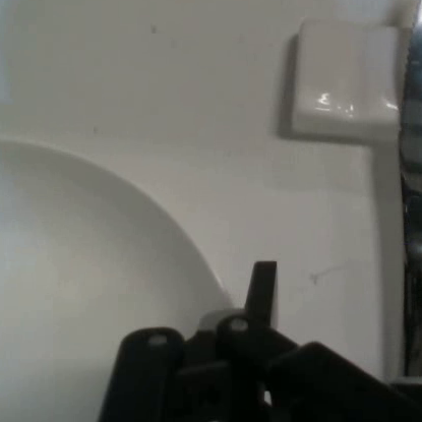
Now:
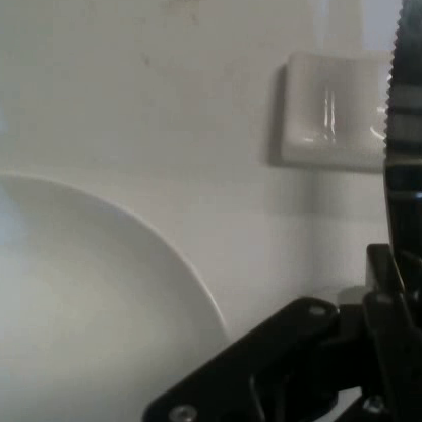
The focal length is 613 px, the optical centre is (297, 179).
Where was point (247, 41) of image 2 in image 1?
[258, 10]
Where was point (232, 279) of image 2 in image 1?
[241, 255]
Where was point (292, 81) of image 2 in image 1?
[304, 50]
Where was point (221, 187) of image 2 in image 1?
[230, 161]
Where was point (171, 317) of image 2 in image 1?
[176, 293]
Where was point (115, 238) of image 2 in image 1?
[119, 209]
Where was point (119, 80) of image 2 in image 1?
[126, 50]
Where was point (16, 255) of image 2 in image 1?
[18, 227]
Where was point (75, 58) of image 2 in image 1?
[81, 27]
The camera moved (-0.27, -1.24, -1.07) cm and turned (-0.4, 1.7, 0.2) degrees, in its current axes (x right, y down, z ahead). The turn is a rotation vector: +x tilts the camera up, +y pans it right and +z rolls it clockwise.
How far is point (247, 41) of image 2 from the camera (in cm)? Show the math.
In image 1: (258, 10)
Lens distortion: small
Corrected for the turn = (258, 10) rotated by (0.4, -1.7, -0.2) degrees = (239, 5)
Disparity in y = 5 - 41 = -36 px
Pixels from centre = 5 - 179 = -174 px
Depth = (focal length * move down - pixels from centre * move ahead) / disparity = (613 * (-1.24) - (-174) * (-1.07)) / (-36) = (-760.12 - 186.18) / (-36) = -946.3 / (-36) = 26.3 cm
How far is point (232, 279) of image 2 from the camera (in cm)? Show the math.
In image 1: (241, 255)
Lens distortion: small
Corrected for the turn = (241, 255) rotated by (0.4, -1.7, -0.2) degrees = (223, 251)
Disparity in y = 251 - 279 = -28 px
Pixels from centre = 251 - 179 = 72 px
Depth = (focal length * move down - pixels from centre * move ahead) / disparity = (613 * (-1.24) - 72 * (-1.07)) / (-28) = (-760.12 - (-77.04)) / (-28) = -683.08 / (-28) = 24.4 cm
